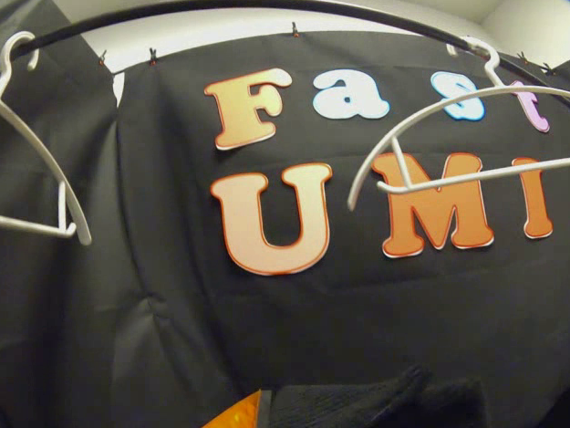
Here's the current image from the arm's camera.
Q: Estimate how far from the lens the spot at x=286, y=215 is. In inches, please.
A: 31.7 inches
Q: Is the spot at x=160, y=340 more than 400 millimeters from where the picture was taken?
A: Yep
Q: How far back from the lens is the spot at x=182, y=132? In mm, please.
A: 909 millimeters
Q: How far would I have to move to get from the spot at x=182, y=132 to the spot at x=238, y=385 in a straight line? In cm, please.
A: 95.7 centimeters
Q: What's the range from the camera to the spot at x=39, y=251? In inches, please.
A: 18.8 inches
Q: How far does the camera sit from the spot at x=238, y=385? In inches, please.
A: 30.0 inches
